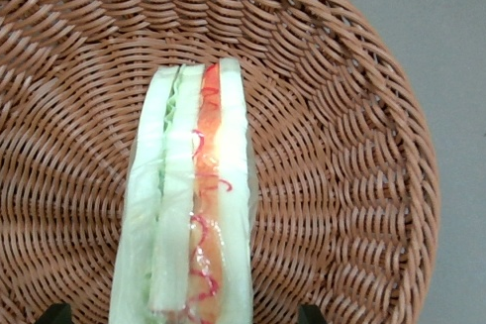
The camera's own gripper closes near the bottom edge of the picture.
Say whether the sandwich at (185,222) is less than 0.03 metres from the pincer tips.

No.

